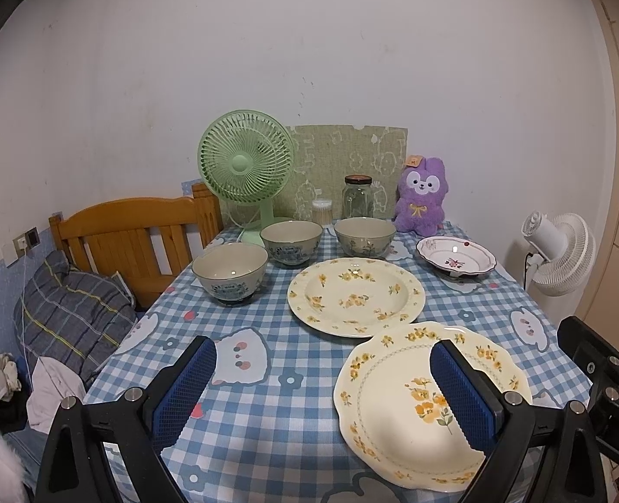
camera-to-pixel x=361, y=84 distance:
61.8cm
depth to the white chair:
No white chair in this image
checked cartoon tablecloth position in the image:
x=249, y=375
depth reading for pixel x=259, y=200:
58.5cm
pixel of the purple plush rabbit:
x=420, y=196
